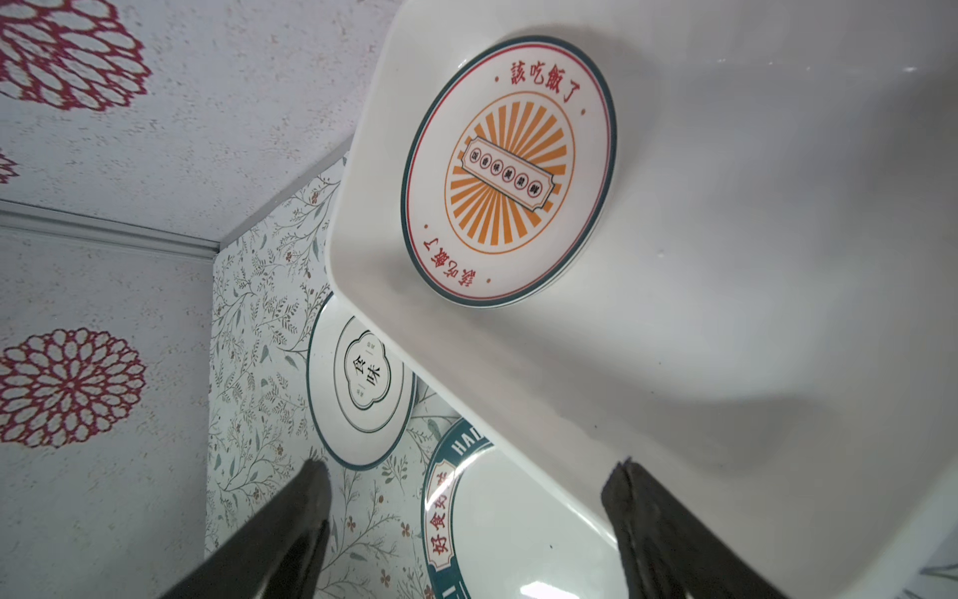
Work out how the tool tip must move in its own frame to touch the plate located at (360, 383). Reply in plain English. Using the gripper's own axes, the move from the fingertips to the plate located at (360, 383) is 126 millimeters to the left, 154 millimeters down and 219 millimeters forward.
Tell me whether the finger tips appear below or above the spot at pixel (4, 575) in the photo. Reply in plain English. In the photo, the finger tips are above the spot at pixel (4, 575).
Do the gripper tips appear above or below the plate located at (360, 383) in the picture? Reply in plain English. In the picture, the gripper tips are below the plate located at (360, 383).
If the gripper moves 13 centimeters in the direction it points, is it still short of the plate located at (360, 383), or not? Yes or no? Yes.
